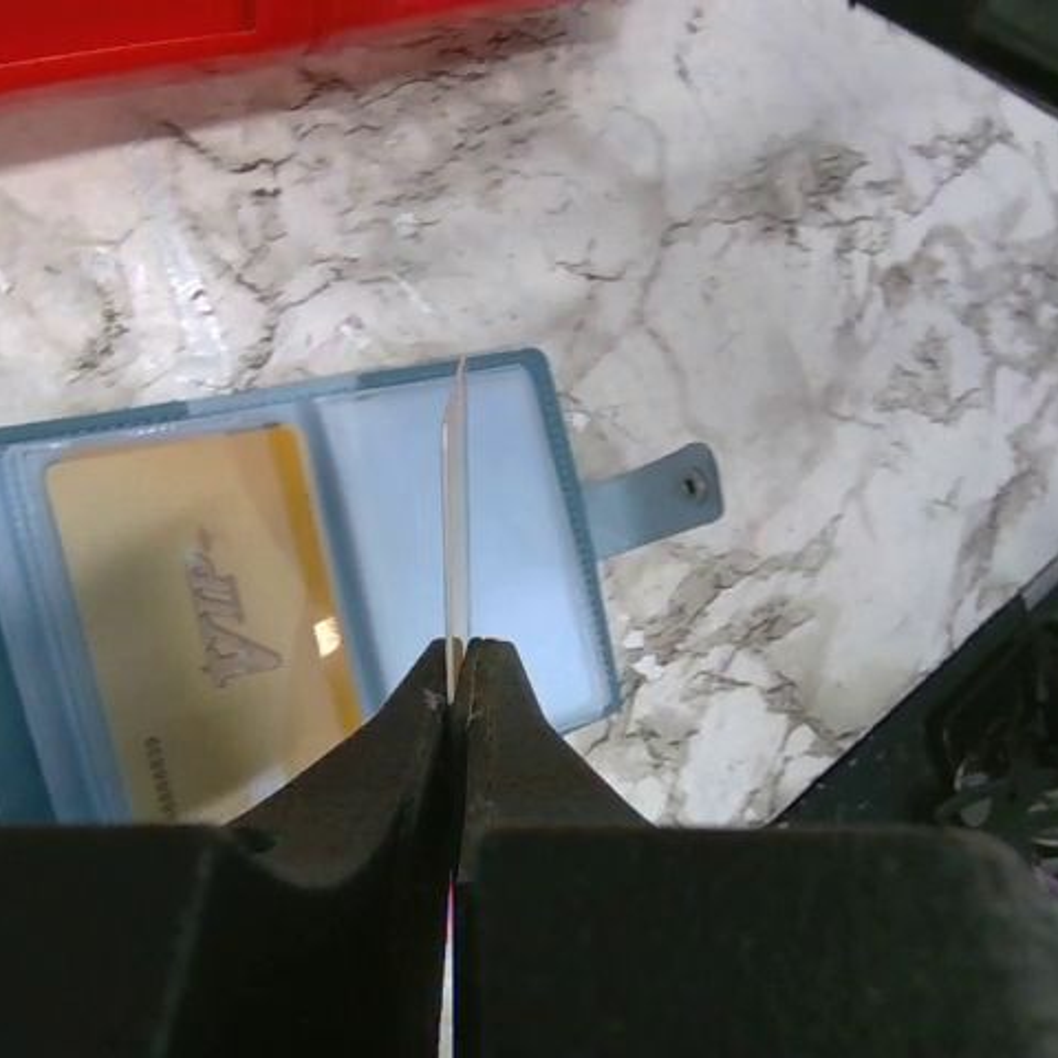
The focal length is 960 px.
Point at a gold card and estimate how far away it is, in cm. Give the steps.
Position in the image: (188, 527)
Opposite edges: (91, 651), (334, 599)
Size in the image = sqrt((334 - 91)^2 + (651 - 599)^2) = 249 px
Actual size ≈ 5.3 cm
Depth = focal length * actual size / size in the image = 960 * 5.3 / 249 = 20.4 cm
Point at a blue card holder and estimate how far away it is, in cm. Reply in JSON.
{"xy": [552, 523], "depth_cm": 25.2}
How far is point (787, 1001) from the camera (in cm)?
3.0
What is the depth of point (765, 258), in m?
0.339
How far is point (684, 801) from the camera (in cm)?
30.0
